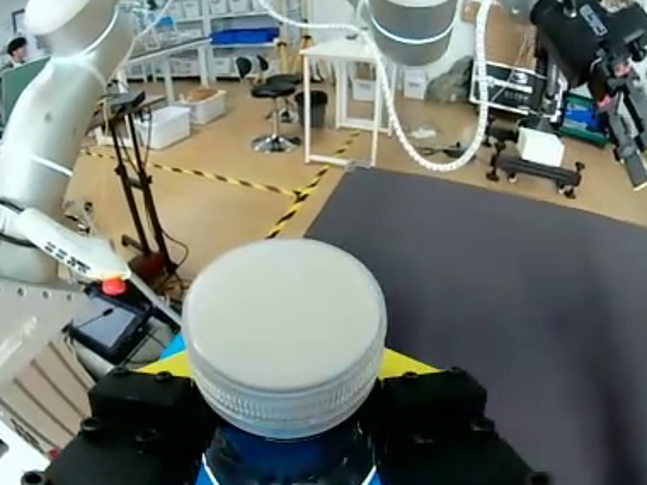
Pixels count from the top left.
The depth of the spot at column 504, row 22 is 2.76 m.
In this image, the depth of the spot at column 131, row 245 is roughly 1.51 m.
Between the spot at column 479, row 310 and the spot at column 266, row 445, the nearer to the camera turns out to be the spot at column 266, row 445.
